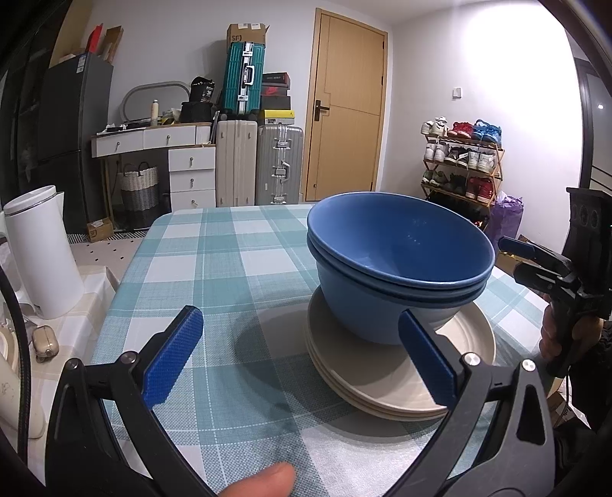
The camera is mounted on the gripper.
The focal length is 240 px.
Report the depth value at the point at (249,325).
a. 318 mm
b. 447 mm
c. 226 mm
c. 226 mm
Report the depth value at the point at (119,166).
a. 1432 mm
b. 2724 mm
a. 1432 mm
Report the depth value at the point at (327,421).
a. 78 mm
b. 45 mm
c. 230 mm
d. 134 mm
d. 134 mm
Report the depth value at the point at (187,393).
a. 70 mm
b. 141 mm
b. 141 mm
